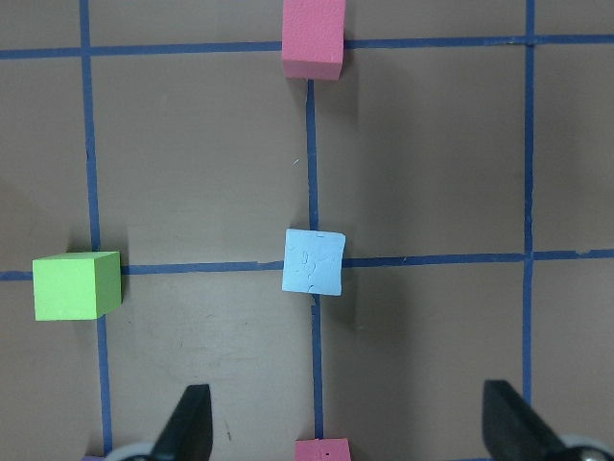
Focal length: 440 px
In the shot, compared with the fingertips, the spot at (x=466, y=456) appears lower.
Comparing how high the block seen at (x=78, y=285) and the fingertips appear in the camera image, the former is higher.
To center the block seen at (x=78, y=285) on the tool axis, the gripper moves 24.8 cm to the left and 2.8 cm down.
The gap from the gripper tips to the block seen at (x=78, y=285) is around 38.2 cm.
